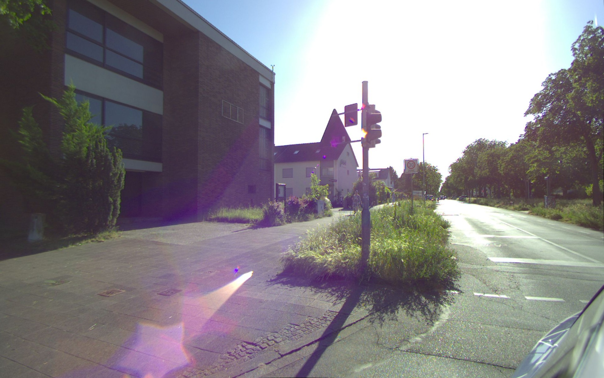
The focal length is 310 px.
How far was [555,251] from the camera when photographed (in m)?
8.10

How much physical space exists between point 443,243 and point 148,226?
11006 mm

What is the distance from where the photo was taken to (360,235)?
8.42 meters

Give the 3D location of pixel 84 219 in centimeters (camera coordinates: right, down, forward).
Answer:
(-670, 102, 980)

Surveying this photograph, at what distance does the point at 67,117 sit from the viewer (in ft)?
29.3

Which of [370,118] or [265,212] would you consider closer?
[370,118]

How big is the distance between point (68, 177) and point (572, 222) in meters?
21.9

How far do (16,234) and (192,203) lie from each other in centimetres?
694

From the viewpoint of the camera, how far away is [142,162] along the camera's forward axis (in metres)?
15.0

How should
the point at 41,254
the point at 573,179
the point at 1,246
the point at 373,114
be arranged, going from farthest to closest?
the point at 573,179
the point at 1,246
the point at 41,254
the point at 373,114

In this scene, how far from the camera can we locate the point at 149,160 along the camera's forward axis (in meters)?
15.4

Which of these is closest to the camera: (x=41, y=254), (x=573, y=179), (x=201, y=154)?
(x=41, y=254)

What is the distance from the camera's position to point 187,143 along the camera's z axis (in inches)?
630

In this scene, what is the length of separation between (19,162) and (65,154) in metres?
2.54

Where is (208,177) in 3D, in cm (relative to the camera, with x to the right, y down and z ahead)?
(-470, -41, 1640)

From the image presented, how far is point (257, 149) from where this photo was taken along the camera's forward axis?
68.7 ft

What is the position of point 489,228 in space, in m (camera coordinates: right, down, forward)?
(8.24, 1.76, 13.39)

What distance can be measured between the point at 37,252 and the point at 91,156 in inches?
121

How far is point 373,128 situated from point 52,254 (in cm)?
836

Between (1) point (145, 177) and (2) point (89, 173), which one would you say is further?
(1) point (145, 177)

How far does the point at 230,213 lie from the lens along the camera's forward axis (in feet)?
54.4

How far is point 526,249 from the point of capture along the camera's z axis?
8.39m

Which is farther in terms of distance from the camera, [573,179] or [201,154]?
[573,179]
